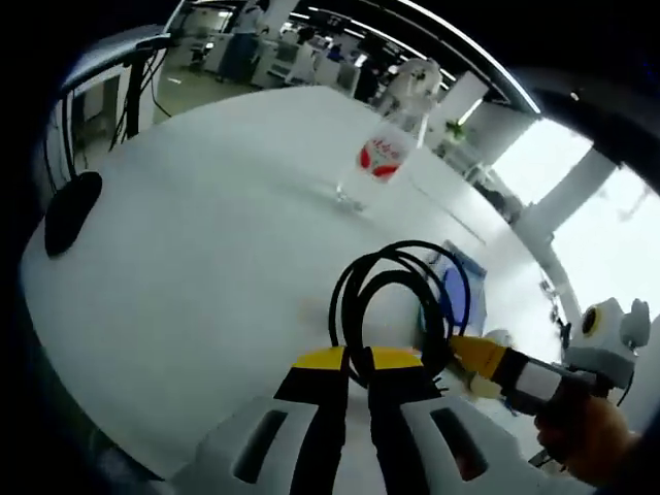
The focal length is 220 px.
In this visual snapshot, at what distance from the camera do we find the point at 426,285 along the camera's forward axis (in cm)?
16.5

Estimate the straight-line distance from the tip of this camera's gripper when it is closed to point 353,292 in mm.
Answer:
29

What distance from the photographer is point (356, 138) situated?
19.08 inches

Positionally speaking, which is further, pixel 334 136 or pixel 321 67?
pixel 321 67

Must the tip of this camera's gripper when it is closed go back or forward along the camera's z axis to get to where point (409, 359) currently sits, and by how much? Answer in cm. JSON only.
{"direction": "back", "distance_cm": 3.6}

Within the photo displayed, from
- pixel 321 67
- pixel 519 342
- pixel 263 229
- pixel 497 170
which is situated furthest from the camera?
pixel 497 170

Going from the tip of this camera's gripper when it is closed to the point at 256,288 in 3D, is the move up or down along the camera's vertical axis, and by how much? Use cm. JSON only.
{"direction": "up", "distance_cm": 2.3}

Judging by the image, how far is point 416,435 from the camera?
0.144 ft

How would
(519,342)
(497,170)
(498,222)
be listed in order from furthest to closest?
(497,170) > (498,222) > (519,342)

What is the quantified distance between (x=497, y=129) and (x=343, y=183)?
5637 millimetres

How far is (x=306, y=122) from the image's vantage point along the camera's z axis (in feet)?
1.343

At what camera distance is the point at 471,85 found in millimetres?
3640

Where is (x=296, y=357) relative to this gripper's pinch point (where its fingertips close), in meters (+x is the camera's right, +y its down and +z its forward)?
(-0.039, 0.027, 0.024)

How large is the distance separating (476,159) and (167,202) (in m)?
3.618

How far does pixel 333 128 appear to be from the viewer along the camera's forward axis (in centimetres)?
45.7

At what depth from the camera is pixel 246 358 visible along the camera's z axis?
12.8cm

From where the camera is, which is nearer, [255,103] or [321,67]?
[255,103]

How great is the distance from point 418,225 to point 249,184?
0.277 metres

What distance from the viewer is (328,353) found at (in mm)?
101

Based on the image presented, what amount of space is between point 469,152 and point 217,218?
139.63 inches

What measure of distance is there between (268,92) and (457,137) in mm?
3454

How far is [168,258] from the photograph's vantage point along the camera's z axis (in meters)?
0.132

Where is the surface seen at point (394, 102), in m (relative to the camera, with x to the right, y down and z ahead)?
(0.497, -1.768, 2.085)

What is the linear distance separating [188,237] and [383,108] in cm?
269.6

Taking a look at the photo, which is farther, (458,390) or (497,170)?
(497,170)

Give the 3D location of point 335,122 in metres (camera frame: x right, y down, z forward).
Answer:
(-0.042, -0.342, 0.495)

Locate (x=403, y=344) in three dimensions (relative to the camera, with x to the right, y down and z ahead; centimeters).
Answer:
(5.3, 9.3, 20.5)
